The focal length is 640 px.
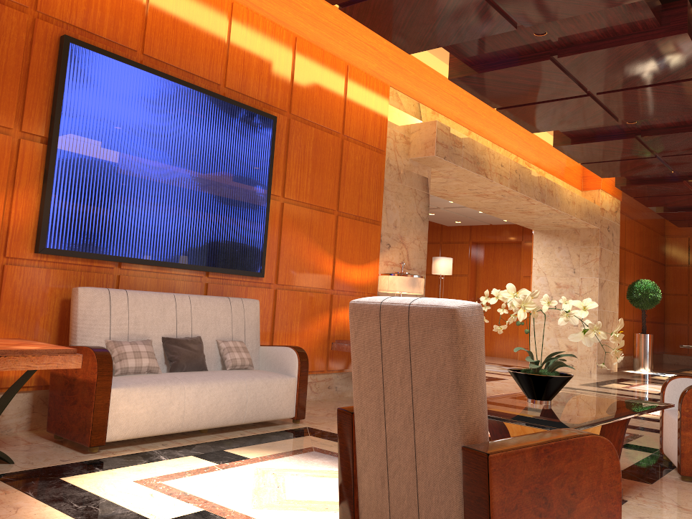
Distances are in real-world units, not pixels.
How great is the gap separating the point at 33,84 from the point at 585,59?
14.9 feet

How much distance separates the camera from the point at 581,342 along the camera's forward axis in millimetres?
12161

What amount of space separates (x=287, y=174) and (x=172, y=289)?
162 cm

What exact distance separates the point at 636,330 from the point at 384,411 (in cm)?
1499

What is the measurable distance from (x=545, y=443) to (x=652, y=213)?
16776mm

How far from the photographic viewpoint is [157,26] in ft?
15.6

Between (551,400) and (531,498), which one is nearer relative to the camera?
(531,498)

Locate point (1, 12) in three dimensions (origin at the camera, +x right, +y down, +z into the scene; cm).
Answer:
(-213, -153, 386)

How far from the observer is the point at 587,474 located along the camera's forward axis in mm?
1861

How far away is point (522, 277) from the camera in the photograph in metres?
14.4

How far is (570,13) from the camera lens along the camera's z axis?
191 inches

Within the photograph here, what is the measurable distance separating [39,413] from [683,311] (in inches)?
679

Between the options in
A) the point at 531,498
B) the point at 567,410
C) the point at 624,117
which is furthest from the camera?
the point at 624,117

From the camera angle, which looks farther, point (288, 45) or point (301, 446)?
point (288, 45)

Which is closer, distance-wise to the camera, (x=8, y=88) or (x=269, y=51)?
(x=8, y=88)

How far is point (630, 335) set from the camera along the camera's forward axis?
1494cm

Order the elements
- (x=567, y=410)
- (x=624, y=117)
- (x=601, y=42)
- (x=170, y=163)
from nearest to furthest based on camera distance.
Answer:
(x=567, y=410), (x=170, y=163), (x=601, y=42), (x=624, y=117)

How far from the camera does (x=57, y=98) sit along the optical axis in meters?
4.08

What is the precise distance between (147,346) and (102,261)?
71 cm

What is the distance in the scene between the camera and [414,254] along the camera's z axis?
25.2ft

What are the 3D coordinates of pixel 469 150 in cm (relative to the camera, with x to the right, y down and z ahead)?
(156, -138, 801)

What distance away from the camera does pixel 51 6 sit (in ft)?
13.5

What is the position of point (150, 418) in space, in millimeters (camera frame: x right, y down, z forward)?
(-1186, 965, 3873)
